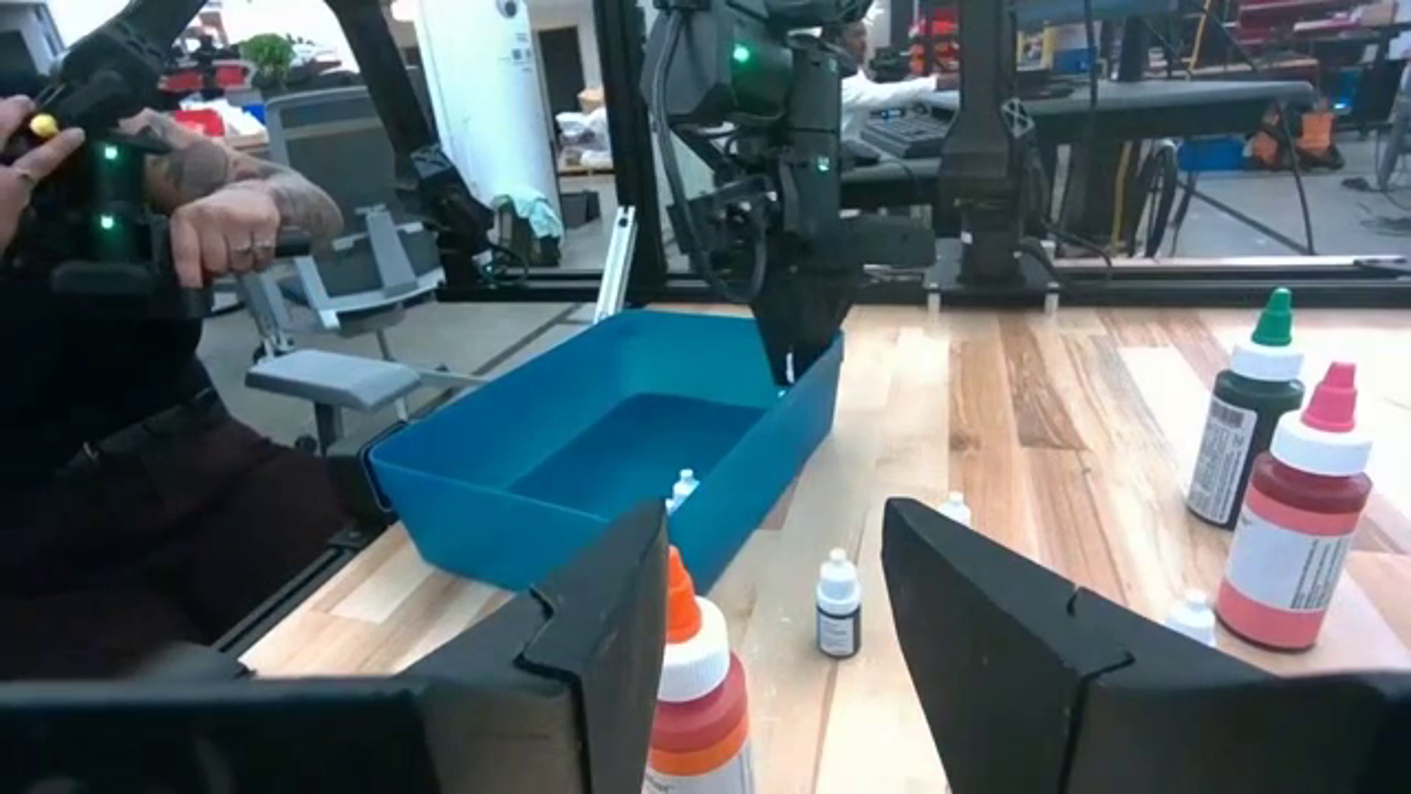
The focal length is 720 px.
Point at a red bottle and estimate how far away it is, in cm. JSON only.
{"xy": [1310, 486], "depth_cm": 26.2}
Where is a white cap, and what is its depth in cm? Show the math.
Location: (841, 587)
Edge pixels: (838, 550), (838, 614)
Span in the image = 614 - 550 = 64 px
Actual span ≈ 2.6 cm
Depth = focal length × actual span / span in the image = 720 × 2.6 / 64 = 29.2 cm
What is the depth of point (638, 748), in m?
0.083
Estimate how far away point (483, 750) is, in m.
0.041
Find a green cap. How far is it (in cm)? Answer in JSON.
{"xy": [1275, 318], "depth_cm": 32.9}
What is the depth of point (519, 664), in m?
0.060
